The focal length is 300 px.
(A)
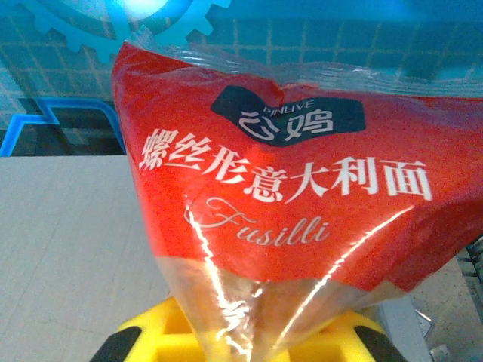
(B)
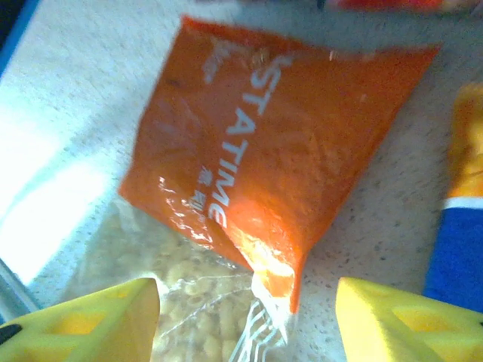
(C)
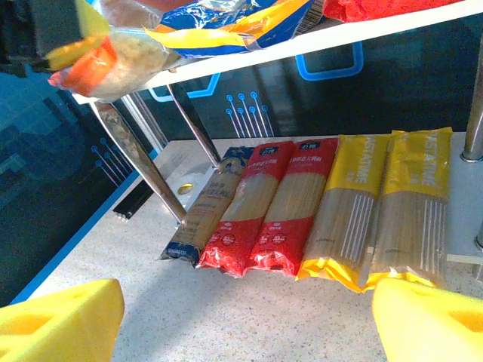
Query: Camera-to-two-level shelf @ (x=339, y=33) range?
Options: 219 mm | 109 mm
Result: 219 mm
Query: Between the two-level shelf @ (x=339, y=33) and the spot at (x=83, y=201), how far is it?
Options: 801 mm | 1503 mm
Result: 801 mm
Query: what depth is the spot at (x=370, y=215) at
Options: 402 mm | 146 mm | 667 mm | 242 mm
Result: 402 mm
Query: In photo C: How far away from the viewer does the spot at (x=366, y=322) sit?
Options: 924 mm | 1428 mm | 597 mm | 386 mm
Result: 386 mm
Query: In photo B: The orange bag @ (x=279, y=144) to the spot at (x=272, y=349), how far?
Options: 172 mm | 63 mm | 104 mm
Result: 104 mm
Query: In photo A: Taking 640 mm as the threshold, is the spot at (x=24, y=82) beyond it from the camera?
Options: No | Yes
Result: No
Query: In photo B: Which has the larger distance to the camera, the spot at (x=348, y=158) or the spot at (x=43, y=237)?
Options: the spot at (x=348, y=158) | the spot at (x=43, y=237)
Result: the spot at (x=43, y=237)
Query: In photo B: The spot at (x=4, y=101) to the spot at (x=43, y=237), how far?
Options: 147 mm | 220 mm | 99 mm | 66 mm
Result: 220 mm
